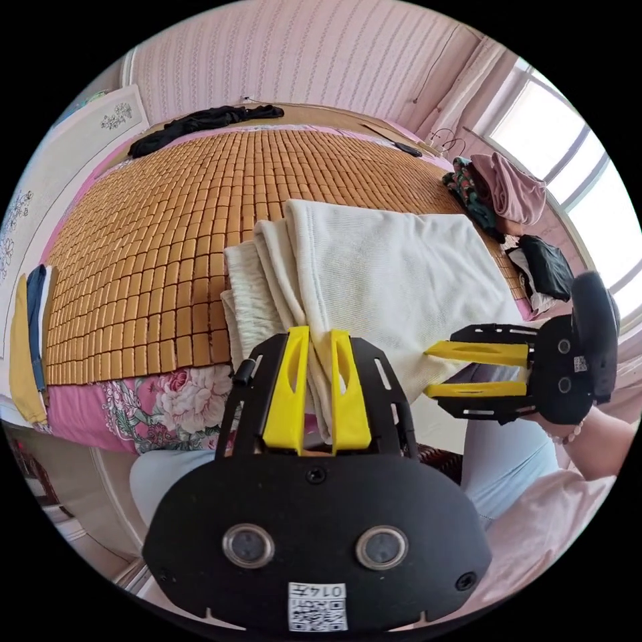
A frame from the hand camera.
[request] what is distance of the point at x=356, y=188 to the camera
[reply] 17.5 inches.
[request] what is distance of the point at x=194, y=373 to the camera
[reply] 8.5 inches.
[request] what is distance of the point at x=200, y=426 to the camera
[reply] 8.1 inches.
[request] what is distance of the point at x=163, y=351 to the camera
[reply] 8.3 inches.
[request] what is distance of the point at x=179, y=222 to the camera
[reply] 11.0 inches.
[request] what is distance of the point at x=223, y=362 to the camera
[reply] 9.0 inches.
